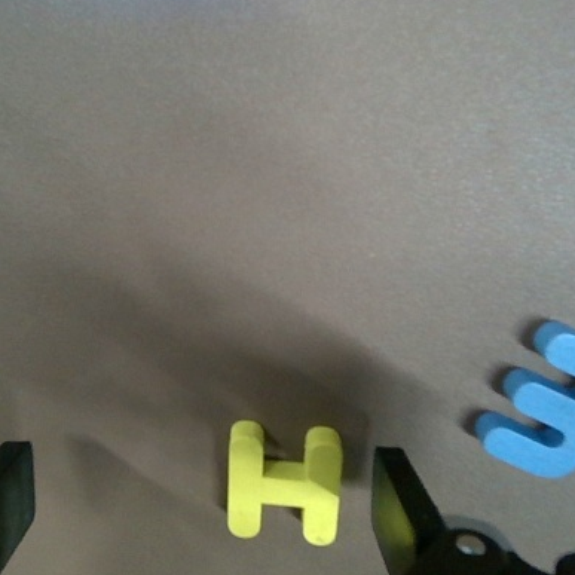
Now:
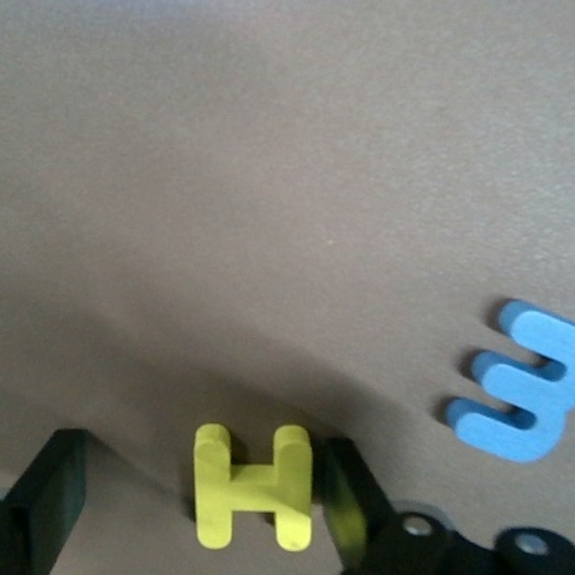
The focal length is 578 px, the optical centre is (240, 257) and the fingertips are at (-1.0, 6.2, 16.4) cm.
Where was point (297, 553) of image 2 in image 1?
[322, 547]
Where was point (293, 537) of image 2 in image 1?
[319, 532]
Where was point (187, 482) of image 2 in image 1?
[221, 475]
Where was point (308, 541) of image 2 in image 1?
[333, 537]
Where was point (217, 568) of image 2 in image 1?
[245, 556]
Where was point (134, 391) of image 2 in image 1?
[164, 372]
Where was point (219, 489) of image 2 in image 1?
[250, 484]
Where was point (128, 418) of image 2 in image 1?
[157, 398]
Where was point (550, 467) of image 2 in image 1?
out of view
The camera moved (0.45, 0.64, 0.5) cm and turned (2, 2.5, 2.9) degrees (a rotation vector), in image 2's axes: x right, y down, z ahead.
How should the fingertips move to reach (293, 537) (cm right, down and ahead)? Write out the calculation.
Same point in image 1: (319, 532)
Lens distortion: small
With the camera's turn undone = (319, 532) rotated by (-2, -2.5, -2.9) degrees = (309, 552)
Disparity in x = 309 - 293 = 16 px
Pixels from centre = 309 - 240 = 69 px
Depth = (focal length * move right - pixels from centre * move ahead) / disparity = (578 * 0.45 - 69 * 0.5) / 16 = (260.1 - 34.5) / 16 = 225.6 / 16 = 14.1 cm
Right of the camera = (x - centre x) * depth / focal length = (293 - 240) * 14.1 / 578 = 1.3 cm
Down from the camera = (y - centre y) * depth / focal length = (537 - 257) * 14.1 / 578 = 6.8 cm
From the fingertips = (right, down, depth) - fingertips = (1.3, 6.8, 14.1) - (-1.0, 6.2, 16.4) = (2.3, 0.6, -2.3) cm
Between the fingers? maybe
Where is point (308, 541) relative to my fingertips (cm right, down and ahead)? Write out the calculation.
Same point in image 1: (333, 537)
Lens distortion: small
With the camera's turn undone = (333, 537) rotated by (-2, -2.5, -2.9) degrees = (323, 556)
Disparity in x = 323 - 308 = 15 px
Pixels from centre = 323 - 240 = 83 px
Depth = (focal length * move right - pixels from centre * move ahead) / disparity = (578 * 0.45 - 83 * 0.5) / 15 = (260.1 - 41.5) / 15 = 218.6 / 15 = 14.6 cm
Right of the camera = (x - centre x) * depth / focal length = (308 - 240) * 14.6 / 578 = 1.7 cm
Down from the camera = (y - centre y) * depth / focal length = (541 - 257) * 14.6 / 578 = 7.2 cm
From the fingertips = (right, down, depth) - fingertips = (1.7, 7.2, 14.6) - (-1.0, 6.2, 16.4) = (2.7, 1.0, -1.8) cm
Between the fingers? maybe
